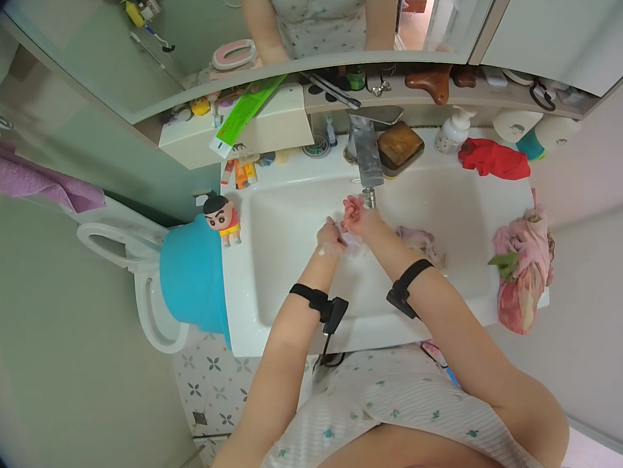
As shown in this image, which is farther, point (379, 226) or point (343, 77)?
point (379, 226)

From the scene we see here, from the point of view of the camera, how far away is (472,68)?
0.269 metres

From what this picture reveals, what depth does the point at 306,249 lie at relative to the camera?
1.997 ft

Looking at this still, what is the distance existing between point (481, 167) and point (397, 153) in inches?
9.05

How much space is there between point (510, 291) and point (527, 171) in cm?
31.9

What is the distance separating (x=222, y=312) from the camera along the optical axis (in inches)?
22.74

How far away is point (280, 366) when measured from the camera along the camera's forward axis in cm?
32.6

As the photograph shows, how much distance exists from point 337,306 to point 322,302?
0.114 feet

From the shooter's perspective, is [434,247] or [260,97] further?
[434,247]

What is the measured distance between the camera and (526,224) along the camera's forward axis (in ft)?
1.483

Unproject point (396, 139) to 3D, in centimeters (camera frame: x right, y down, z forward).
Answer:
(17.2, -19.5, 49.7)

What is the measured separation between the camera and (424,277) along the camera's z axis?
0.385 m

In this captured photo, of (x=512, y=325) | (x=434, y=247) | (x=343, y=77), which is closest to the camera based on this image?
(x=343, y=77)

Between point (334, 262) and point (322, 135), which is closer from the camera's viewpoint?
point (334, 262)

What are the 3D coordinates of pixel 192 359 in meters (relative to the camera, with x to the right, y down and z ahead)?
(-0.741, 0.755, 1.351)

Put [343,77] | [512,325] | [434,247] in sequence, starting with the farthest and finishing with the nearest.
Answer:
[434,247], [512,325], [343,77]

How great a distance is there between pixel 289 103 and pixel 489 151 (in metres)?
0.468

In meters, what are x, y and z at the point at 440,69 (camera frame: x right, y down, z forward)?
(0.164, -0.217, 0.264)

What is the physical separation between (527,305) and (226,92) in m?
0.670

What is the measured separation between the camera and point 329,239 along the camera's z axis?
52.5 centimetres

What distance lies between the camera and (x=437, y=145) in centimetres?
54.3

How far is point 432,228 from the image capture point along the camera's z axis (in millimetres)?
615

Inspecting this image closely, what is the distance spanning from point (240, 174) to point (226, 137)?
0.275m
